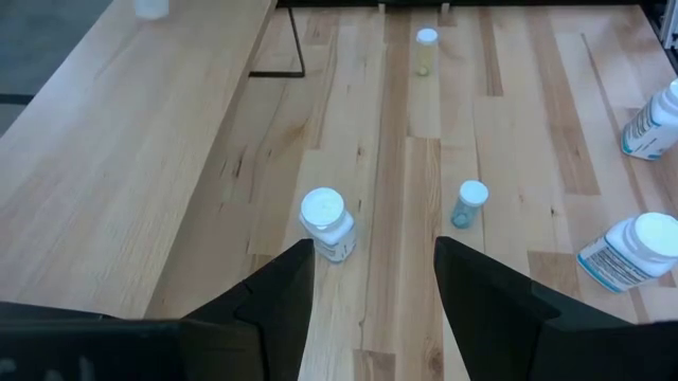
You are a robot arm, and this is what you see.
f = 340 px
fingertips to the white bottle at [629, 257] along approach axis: 155 millimeters
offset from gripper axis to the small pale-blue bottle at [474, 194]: 115 millimeters right, 56 millimeters down
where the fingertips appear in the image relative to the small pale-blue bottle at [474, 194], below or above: below
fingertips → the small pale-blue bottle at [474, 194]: 247 millimeters
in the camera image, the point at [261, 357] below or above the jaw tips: below
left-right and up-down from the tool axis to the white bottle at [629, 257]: 232 millimeters right, 93 millimeters down
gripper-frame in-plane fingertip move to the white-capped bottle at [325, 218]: 25 millimeters left, 68 millimeters down
